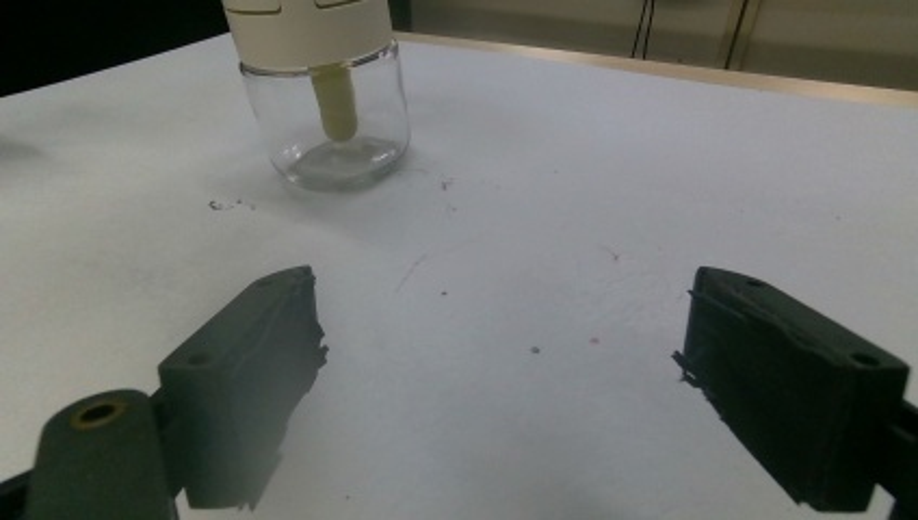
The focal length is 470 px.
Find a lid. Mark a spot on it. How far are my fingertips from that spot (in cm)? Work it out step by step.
Where the fingertips would meet: pixel (495, 287), depth ≈ 11.2 cm
Lid: pixel (295, 35), depth ≈ 21.1 cm
Ahead = object depth - fingertip depth = 21.1 - 11.2 = 9.9 cm
Right of the fingertips ≈ -8.2 cm
Down from the fingertips ≈ -10.8 cm
Straight-line distance = √(ahead² + right² + down²) = √(9.9² + (-8.2)² + (-10.8)²) = 16.8 cm
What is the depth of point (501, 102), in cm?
35.1
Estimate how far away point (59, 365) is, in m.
0.179
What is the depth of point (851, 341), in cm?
6.6
